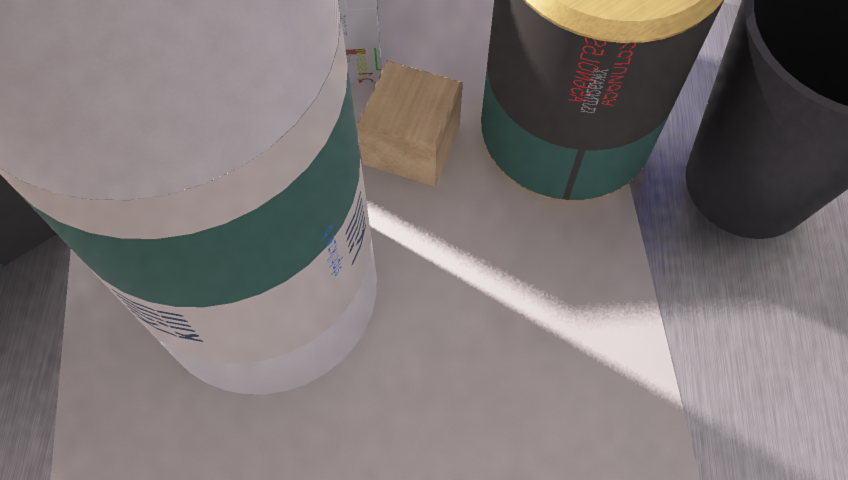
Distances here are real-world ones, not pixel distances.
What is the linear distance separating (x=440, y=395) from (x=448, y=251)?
0.06 m

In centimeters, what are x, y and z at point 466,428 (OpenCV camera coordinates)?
(1.6, 6.9, 30.0)

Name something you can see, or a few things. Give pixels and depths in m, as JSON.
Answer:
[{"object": "cube", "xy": [410, 122], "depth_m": 0.318}]

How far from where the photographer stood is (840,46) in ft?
0.99

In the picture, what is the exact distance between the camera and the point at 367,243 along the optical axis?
276mm

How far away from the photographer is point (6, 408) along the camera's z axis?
30.4 cm

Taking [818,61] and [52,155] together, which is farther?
[818,61]

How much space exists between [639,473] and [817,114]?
0.449ft

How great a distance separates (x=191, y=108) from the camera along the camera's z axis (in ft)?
0.48

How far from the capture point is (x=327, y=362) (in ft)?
0.99

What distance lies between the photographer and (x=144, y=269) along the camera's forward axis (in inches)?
7.81

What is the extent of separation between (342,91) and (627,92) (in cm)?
11.3

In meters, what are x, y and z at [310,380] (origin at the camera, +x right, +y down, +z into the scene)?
(-0.043, 0.053, 0.307)

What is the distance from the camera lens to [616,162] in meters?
0.31

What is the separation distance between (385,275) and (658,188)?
12.1 cm

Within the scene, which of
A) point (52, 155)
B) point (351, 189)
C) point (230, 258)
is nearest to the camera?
point (52, 155)

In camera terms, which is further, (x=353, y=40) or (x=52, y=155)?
(x=353, y=40)

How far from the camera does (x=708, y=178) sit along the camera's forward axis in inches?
12.48
